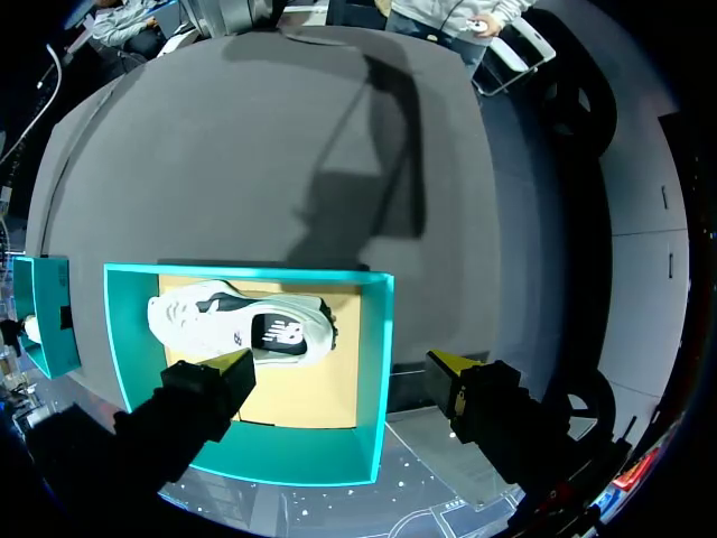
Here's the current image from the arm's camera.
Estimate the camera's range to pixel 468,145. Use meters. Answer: 0.399 m
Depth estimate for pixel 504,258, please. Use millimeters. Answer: 1220 mm
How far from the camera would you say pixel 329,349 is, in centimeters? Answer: 26.8 cm
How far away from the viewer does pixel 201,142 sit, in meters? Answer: 0.336 m
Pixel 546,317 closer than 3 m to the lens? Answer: yes
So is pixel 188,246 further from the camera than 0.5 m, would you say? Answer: no
